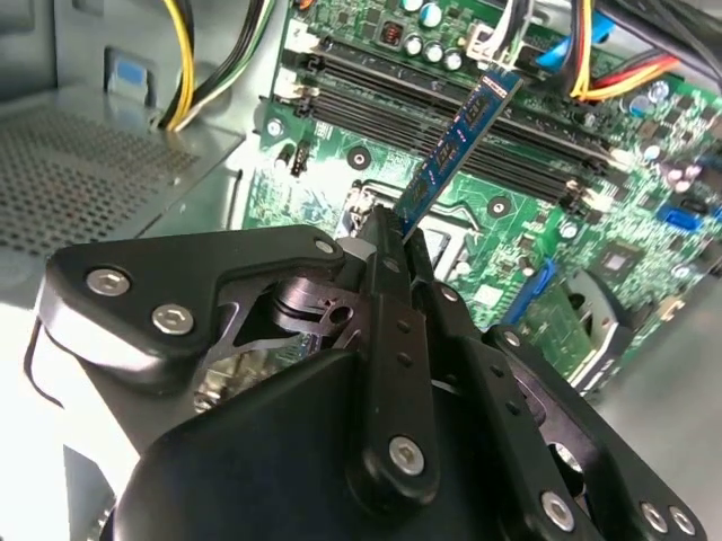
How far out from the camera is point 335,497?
0.062m

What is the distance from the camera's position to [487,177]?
0.715 ft

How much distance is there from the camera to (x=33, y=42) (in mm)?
204

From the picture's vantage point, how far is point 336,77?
19.8cm

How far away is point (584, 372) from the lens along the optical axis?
0.189 m

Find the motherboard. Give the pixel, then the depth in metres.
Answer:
(339, 193), 0.233 metres

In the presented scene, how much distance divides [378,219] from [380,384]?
0.290 feet

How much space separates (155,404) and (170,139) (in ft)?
0.544

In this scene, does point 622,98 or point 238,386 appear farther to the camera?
point 238,386

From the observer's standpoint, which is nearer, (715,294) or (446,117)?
(446,117)

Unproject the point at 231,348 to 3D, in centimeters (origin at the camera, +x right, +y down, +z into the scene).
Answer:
(-2.9, 1.9, 10.1)

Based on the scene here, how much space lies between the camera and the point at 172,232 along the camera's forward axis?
0.552 feet

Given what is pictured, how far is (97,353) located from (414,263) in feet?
0.312

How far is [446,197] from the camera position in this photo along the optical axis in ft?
0.751

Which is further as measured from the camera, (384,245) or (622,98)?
(622,98)

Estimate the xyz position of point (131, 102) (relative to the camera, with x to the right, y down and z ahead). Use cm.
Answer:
(-11.7, -8.4, 22.7)

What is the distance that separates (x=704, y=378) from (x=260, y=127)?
0.257m

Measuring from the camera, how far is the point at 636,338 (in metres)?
0.262
